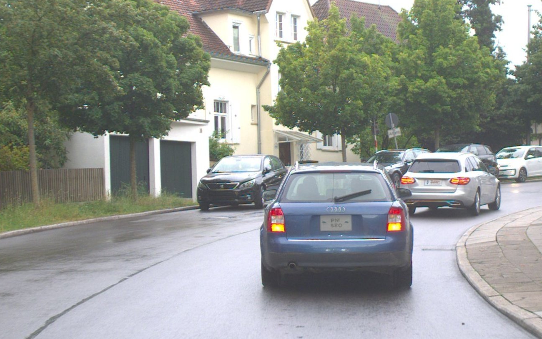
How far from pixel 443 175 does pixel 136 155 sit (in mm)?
15914

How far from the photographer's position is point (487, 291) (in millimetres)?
16137

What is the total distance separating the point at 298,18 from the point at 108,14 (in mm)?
26165

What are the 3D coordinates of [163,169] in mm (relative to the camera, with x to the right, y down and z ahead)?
(-3537, -17, 46924)

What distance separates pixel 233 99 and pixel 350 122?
657cm

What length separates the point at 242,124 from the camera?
185 ft

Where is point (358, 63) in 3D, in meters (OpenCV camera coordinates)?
(3.08, -3.72, 50.38)

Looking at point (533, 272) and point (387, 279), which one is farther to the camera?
point (533, 272)

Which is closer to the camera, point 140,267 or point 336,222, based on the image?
point 336,222

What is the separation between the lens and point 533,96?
6621 cm

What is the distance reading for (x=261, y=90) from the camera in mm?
57520

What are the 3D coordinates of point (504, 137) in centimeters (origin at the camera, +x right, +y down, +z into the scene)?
(1130, -152, 6909)

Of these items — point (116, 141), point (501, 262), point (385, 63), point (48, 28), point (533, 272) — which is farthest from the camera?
point (385, 63)

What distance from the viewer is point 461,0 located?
57976mm

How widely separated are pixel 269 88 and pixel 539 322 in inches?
1789

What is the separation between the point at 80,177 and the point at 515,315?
29.3m

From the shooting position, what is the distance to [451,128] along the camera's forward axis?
191 ft

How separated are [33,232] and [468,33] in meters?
32.0

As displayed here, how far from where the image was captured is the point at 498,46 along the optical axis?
223 feet

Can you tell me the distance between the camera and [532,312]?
1352 centimetres

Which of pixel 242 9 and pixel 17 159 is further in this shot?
pixel 242 9

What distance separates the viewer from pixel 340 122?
51.5 meters

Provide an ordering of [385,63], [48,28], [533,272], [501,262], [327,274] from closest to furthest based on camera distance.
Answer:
1. [327,274]
2. [533,272]
3. [501,262]
4. [48,28]
5. [385,63]
